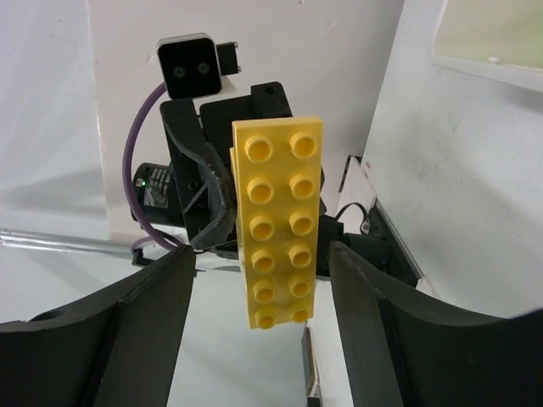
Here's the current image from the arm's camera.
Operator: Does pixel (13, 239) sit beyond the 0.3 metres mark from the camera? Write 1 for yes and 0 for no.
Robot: 1
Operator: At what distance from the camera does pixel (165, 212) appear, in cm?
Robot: 29.8 centimetres.
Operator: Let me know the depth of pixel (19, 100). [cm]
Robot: 70.4 centimetres.
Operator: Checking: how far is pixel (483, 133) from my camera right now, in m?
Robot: 0.308 metres.
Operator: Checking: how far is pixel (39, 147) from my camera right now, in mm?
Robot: 752 millimetres.
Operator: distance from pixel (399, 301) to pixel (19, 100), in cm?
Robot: 88.0 centimetres.
